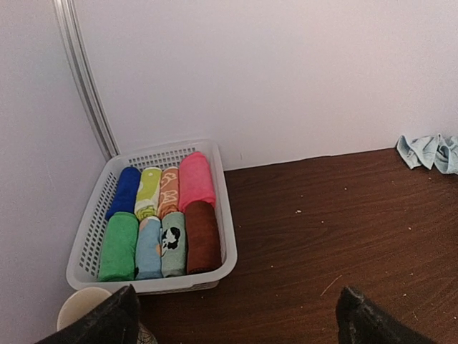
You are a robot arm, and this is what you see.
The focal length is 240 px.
[request] With the camera turned upside down around its lens axis, which side of the mug would the green roll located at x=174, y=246 be on, left or right?
[a] right
[b] left
[reply] [b]
[request] Does the green roll miss out on being the less distant of it and the mug from the lens?
[a] yes
[b] no
[reply] [a]
[request] Cropping in from just one edge, from which edge, top or bottom, would the green roll survive longer than the mug?
[a] bottom
[b] top
[reply] [a]
[request] If only the green roll can be moved, which way, left or right, should it go in the camera image to line up with the gripper?
[a] right
[b] left
[reply] [a]
[request] Is the mug neither left of the centre nor in the exact middle of the photo?
[a] no
[b] yes
[reply] [a]
